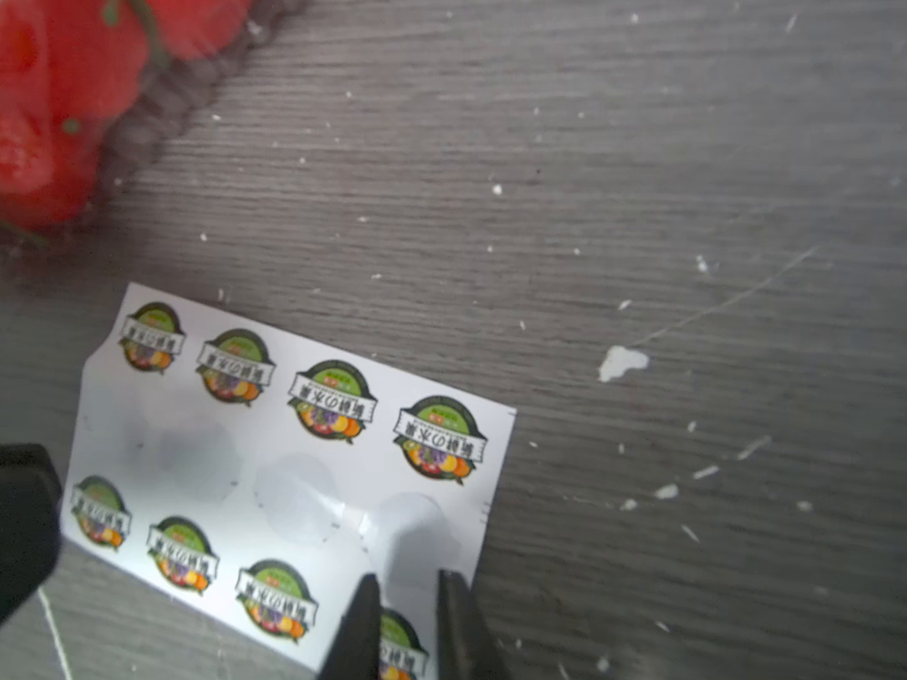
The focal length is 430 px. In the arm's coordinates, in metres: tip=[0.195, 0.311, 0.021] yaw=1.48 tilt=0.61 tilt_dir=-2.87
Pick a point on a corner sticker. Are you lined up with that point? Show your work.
Corner sticker: at (398, 654)
Going straight down, the gripper lands at: (429, 578)
Offset right in the image ≈ -0.008 m
Offset up in the image ≈ -0.017 m
Image right, in the arm's axes = (cos(yaw), sin(yaw)) = (cos(1.48), sin(1.48)) = (0.091, 0.996)
Image up, in the arm's axes = (-sin(yaw), cos(yaw)) = (-0.996, 0.091)
Move = offset right × image right + offset up × image up = -0.008 × (0.091, 0.996) + (-0.017) × (-0.996, 0.091) = (0.016, -0.010) m
Target = tip + move = (0.195, 0.311) + (0.016, -0.010) = (0.211, 0.301) m
Distance to move = √(0.016² + (-0.010)²) = 0.019 m
Lined up (within 0.02 m)? 0.019 < 0.02, so yes
